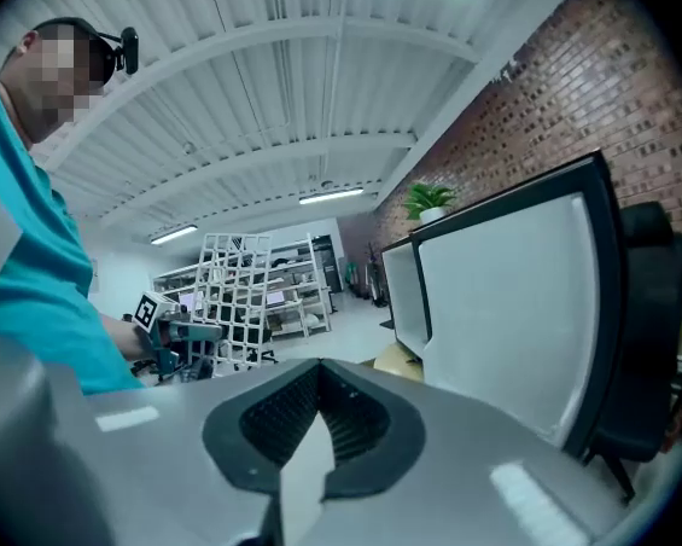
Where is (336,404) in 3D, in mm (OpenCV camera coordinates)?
(-1, 70, 87)

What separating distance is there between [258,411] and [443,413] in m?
0.069

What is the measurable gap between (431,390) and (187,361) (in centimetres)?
36.8

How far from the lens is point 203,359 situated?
0.254 meters

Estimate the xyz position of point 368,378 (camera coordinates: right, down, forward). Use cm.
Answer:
(1.4, 5.0, 8.1)

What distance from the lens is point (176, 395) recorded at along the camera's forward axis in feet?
0.156

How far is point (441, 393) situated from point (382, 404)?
0.027m

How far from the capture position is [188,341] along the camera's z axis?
244mm

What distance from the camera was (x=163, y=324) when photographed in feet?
0.746

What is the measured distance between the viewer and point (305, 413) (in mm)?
87

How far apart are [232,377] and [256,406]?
2.5 centimetres

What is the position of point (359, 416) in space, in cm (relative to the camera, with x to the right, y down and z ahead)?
(0.9, 6.5, 7.1)

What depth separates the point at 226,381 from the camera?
68 mm

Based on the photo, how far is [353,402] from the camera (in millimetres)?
75

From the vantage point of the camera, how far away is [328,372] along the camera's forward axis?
0.092 metres

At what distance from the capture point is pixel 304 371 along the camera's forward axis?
0.289ft
